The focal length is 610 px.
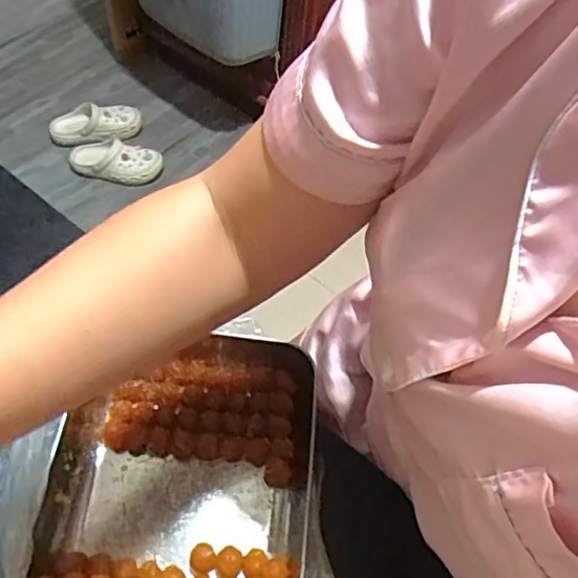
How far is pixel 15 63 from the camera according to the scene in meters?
1.906

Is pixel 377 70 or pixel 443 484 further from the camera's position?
pixel 443 484

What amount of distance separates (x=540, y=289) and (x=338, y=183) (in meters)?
0.103

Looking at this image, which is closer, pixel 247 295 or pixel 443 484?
pixel 443 484

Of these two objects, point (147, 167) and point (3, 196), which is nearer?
point (3, 196)

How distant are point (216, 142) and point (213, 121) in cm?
10.2

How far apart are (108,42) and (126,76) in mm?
180

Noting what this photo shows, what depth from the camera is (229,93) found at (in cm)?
183.7

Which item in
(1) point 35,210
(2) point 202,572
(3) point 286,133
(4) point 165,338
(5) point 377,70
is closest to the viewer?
(5) point 377,70

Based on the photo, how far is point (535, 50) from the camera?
0.679ft

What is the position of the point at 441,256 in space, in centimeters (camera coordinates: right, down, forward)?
(6.4, -1.4, 25.4)

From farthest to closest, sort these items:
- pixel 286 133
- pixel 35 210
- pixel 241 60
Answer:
pixel 241 60, pixel 35 210, pixel 286 133

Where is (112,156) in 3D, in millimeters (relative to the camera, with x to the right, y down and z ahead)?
(-483, -365, 1637)

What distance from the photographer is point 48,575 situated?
450mm

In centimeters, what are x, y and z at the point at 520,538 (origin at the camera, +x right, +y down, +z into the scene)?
(8.8, 9.4, 23.7)

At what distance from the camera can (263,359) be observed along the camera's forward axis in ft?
1.798

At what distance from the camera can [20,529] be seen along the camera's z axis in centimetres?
42.0

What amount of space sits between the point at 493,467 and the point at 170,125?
5.568 feet

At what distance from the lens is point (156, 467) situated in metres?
0.516

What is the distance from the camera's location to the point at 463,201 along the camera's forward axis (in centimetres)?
24.0

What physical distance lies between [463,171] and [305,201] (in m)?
0.092

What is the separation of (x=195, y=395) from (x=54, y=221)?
24.2cm

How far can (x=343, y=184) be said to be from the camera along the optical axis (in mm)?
280
